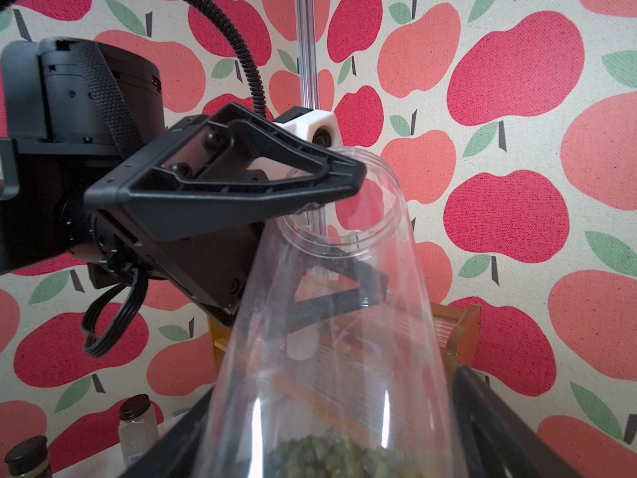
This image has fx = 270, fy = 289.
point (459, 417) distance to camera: 8.2 centimeters
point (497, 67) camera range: 38.4 centimeters
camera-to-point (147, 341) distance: 63.7 centimeters
